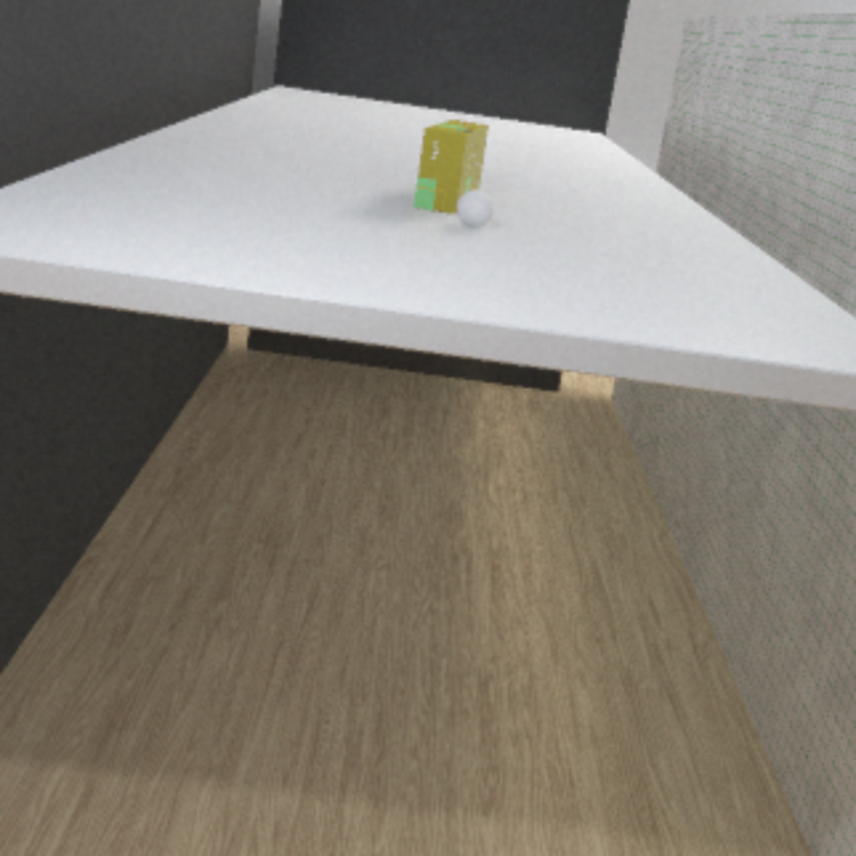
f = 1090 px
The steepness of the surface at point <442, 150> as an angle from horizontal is 90 degrees.
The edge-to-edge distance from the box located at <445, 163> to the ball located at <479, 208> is 0.046 meters.
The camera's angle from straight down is 69 degrees.
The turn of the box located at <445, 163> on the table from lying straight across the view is 79 degrees.
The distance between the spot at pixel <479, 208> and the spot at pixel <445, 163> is 0.100 meters.
